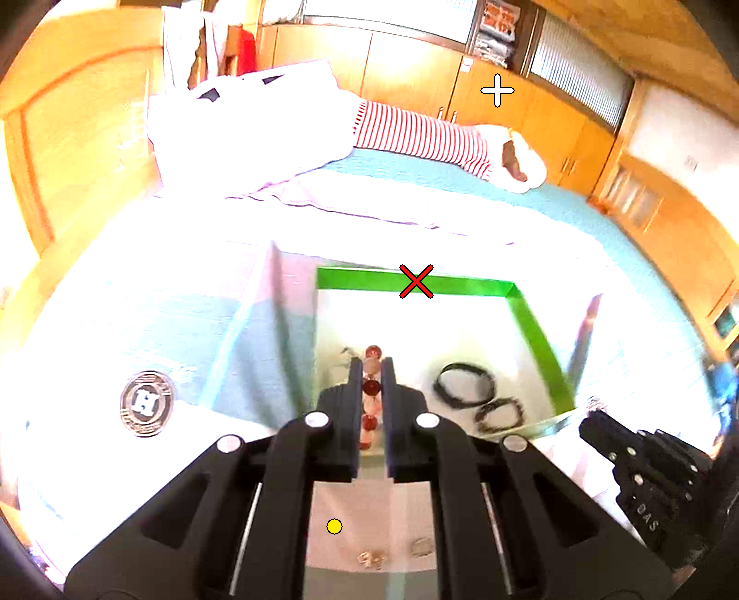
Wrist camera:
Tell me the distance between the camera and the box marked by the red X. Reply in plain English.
Roughly 13.4 inches.

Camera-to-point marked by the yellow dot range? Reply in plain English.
Looks like 7.3 inches.

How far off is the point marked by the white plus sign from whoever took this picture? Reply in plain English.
Depth: 36.1 inches.

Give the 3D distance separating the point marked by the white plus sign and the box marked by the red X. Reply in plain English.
About 45.9 inches.

